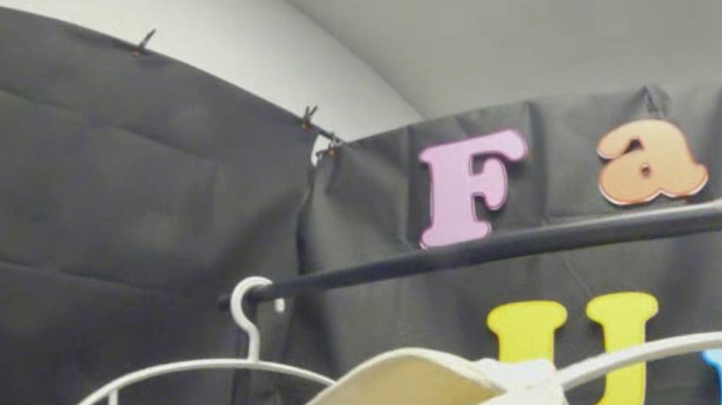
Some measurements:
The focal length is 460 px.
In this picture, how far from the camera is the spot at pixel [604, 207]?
Around 87.0 centimetres.
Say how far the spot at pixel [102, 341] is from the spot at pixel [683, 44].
Around 294.6 centimetres.
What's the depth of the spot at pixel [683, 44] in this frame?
Around 194.5 centimetres.
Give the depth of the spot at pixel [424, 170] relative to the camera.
Around 122.9 centimetres.
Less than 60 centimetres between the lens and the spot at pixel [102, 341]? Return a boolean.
False
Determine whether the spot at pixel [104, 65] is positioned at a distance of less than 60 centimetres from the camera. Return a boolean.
False
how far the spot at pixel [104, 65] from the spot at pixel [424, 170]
Around 95.4 centimetres.
